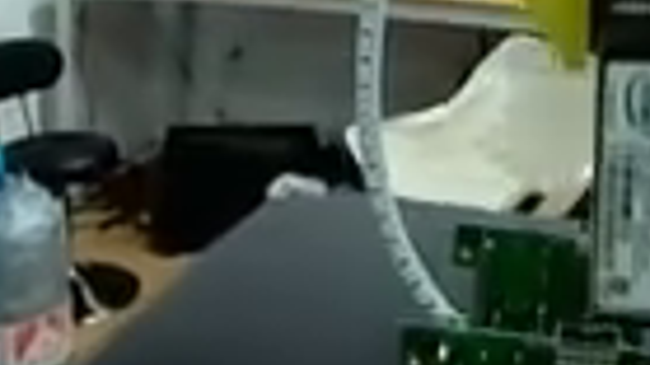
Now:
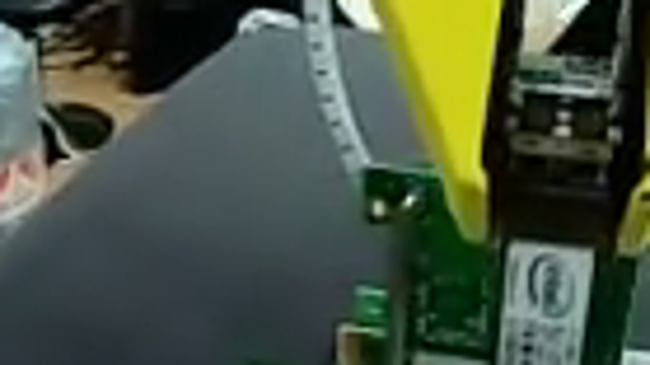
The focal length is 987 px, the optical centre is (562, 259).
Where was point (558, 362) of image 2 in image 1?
moved
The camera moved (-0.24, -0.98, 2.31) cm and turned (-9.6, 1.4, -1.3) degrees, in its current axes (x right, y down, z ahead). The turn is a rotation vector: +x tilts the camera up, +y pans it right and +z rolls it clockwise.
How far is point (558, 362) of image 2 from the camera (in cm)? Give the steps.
Match in image 1: it moved, so can't triangulate
Estimated depth ≈ 13.0 cm
